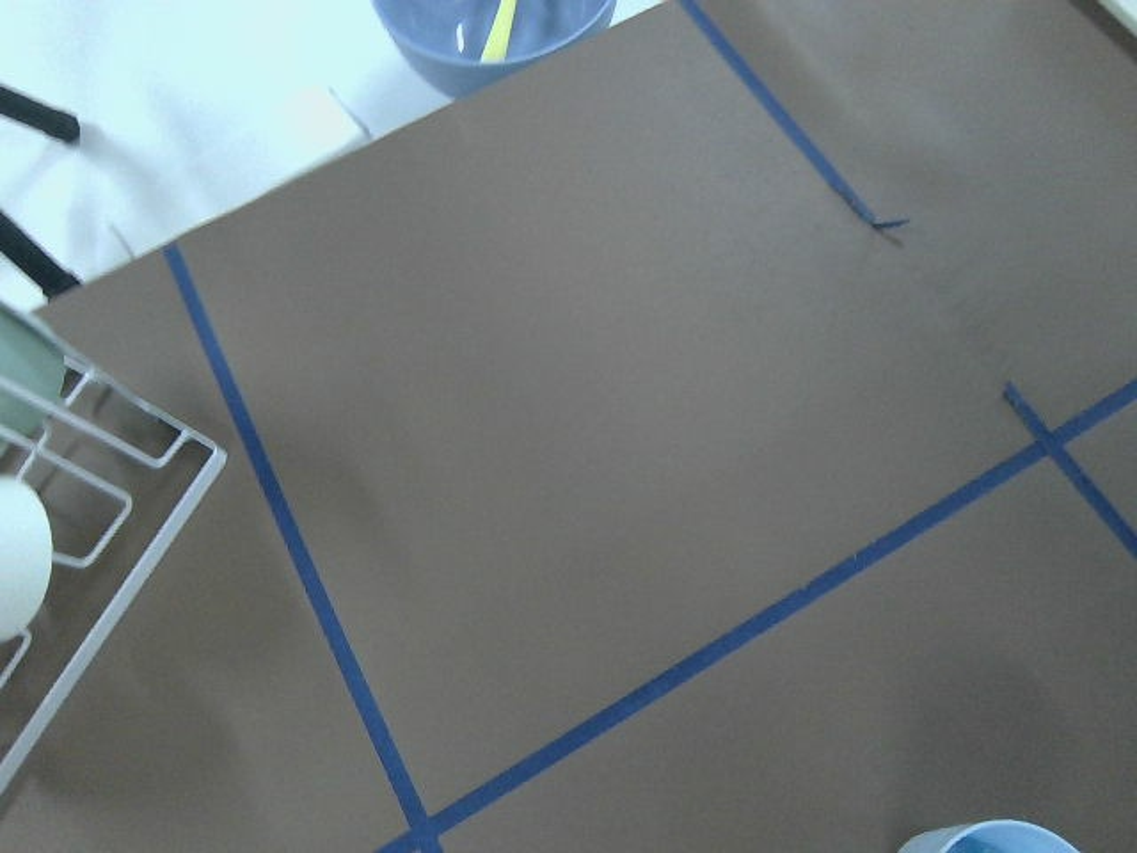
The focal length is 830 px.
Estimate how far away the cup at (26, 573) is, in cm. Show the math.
Physical span ≈ 6.5 cm
Edge pixels: (26, 486), (26, 626)
Span in the image = 626 - 486 = 140 px
Depth = focal length · physical span / span in the image = 830 · 6.5 / 140 = 38.5 cm
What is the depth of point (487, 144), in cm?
56.6
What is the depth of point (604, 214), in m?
0.541
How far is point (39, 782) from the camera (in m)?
0.436
